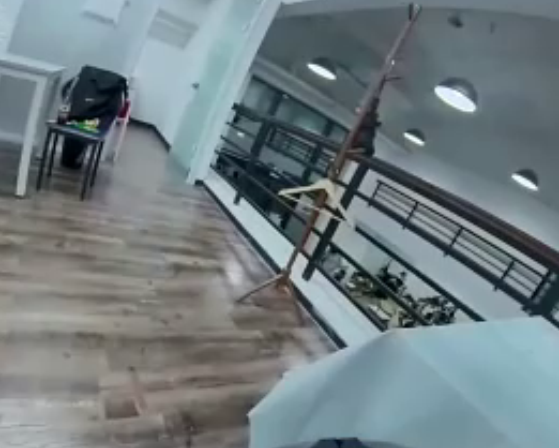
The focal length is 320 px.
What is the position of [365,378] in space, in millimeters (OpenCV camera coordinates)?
(85, 157, 297)

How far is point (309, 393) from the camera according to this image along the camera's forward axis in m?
0.322

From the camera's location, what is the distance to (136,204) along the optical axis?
2357 mm

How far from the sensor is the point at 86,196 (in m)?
2.162

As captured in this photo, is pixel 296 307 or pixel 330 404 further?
pixel 296 307

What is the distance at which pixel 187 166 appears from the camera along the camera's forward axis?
11.847 ft

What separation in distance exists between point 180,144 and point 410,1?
112.59 inches

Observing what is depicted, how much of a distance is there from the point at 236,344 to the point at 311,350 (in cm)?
39.2

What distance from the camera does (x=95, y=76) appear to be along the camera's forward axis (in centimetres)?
212.5

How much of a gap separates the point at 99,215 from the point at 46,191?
1.399 feet

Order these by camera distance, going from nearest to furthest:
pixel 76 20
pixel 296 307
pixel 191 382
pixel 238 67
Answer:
pixel 191 382 → pixel 296 307 → pixel 76 20 → pixel 238 67

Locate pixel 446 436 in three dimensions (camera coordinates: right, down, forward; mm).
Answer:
(145, 186, 224)

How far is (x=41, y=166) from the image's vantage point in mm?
1928

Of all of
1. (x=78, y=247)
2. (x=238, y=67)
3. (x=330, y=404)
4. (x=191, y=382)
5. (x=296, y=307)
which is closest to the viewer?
(x=330, y=404)

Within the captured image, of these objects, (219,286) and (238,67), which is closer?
(219,286)

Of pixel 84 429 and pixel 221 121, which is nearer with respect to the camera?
pixel 84 429

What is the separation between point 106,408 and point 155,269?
89.6 centimetres

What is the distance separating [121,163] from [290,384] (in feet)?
10.867

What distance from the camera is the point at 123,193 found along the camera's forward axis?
8.022ft

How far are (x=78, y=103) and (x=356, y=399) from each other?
241.8 cm

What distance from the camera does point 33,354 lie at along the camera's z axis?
0.880 meters

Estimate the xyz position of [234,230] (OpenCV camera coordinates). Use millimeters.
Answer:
(-371, 49, 2708)

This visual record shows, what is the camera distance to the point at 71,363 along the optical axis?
0.920 metres
